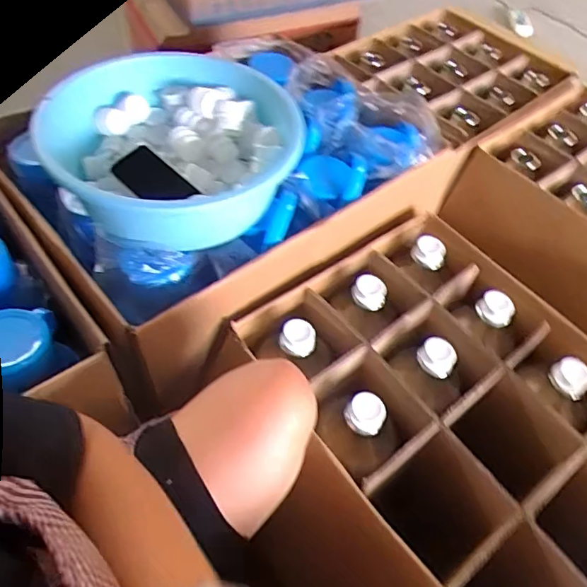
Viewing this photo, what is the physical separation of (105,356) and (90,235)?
9.99 inches

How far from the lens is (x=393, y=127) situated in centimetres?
102.6

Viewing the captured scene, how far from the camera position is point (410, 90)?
50.45 inches

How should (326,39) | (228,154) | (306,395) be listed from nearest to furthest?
(306,395)
(228,154)
(326,39)

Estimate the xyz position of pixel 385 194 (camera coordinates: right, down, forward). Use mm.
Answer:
(159, -173, 908)

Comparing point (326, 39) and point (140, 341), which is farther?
point (326, 39)

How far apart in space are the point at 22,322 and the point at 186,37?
977 millimetres

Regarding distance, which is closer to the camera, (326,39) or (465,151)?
(465,151)

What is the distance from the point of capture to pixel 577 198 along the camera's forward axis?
42.02 inches

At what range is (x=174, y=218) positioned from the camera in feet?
2.109

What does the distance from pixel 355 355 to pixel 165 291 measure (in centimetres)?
29.2

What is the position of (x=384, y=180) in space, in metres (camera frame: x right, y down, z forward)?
(0.160, -0.198, 0.918)

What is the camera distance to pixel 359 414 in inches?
27.84

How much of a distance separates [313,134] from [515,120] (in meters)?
0.491

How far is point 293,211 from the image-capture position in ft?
2.844

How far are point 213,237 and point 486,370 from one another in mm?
451

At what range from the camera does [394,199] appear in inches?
36.76

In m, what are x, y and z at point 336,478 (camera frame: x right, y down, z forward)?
(0.052, 0.219, 0.619)

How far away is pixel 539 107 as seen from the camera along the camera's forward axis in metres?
1.230

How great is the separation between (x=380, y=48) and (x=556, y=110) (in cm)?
48.1

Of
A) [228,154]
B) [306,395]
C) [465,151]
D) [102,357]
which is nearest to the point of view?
[306,395]

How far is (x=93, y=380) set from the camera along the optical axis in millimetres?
667

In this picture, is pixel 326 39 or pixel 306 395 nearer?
pixel 306 395
